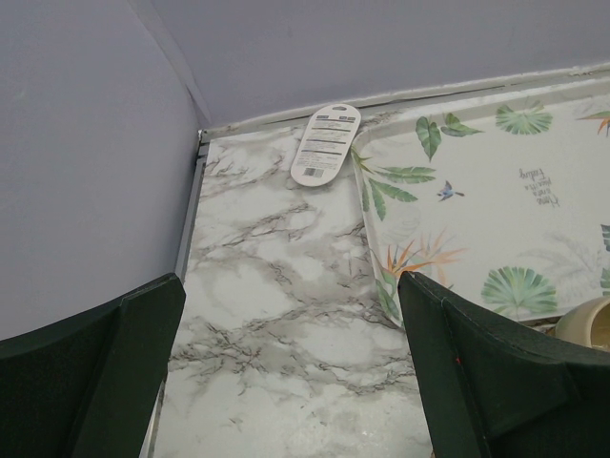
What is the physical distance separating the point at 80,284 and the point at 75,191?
89 mm

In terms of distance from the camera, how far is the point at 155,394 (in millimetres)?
122

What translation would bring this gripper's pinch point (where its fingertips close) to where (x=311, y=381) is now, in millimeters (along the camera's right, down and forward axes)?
(10, 132, 233)

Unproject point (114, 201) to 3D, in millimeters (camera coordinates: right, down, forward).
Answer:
(-213, -35, 408)

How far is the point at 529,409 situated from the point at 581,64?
2.225 feet

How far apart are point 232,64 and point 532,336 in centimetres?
58.0

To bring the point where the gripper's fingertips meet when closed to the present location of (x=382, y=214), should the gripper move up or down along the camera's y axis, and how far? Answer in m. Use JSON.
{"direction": "up", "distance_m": 0.043}

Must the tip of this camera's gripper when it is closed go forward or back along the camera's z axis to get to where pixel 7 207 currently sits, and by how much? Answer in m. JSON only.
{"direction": "forward", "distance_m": 0.135}

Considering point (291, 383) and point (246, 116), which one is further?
point (246, 116)

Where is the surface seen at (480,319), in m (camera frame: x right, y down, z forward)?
(0.043, 0.021, 0.094)

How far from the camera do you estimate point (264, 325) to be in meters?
0.425

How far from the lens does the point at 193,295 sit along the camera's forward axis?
46.4cm

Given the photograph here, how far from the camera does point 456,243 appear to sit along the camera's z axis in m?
0.428

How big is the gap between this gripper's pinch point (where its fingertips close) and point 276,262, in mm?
320

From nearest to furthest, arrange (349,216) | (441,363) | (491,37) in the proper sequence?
(441,363) → (349,216) → (491,37)

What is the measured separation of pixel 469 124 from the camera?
1.705 ft

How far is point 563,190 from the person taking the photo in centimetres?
43.5

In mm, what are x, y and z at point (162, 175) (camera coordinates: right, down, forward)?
(-201, -81, 514)

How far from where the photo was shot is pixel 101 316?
9.6cm

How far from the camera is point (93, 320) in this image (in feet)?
0.306

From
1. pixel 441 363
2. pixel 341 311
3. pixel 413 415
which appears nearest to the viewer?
pixel 441 363

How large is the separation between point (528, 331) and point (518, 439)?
0.082 ft

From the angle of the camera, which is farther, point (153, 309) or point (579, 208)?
point (579, 208)

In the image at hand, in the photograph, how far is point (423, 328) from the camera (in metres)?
0.121

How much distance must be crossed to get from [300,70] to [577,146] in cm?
39.1

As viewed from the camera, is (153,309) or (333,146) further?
(333,146)

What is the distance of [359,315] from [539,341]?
338 millimetres
